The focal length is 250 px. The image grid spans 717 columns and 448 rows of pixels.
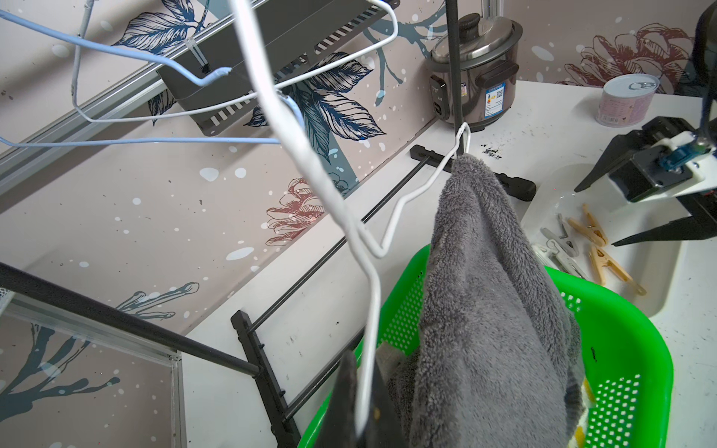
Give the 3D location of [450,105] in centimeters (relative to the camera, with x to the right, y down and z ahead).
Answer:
(23.6, -26.9, 63.8)

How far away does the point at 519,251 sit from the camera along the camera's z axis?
0.623 feet

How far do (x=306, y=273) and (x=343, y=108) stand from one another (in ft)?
1.29

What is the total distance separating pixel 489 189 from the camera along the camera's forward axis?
202mm

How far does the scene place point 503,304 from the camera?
173mm

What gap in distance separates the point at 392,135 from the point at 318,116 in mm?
243

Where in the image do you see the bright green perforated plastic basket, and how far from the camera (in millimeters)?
(639,341), 246 millimeters

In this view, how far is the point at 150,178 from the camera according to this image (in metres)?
0.48

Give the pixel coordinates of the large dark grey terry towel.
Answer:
(484,291)

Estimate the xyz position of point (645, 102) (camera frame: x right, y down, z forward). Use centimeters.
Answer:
(54.4, -20.6, 47.2)

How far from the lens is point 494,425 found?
0.14m

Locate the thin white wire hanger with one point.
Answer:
[320, 179]

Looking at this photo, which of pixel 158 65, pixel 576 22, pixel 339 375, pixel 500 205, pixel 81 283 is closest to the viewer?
pixel 339 375

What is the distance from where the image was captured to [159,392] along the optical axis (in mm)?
555

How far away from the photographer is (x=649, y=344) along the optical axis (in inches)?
9.44

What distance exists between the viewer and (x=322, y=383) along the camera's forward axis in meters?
0.42

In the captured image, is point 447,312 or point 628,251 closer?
point 447,312

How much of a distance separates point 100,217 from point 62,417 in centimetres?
30.2

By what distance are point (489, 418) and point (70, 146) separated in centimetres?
58.4

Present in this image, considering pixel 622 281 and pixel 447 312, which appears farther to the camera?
pixel 622 281
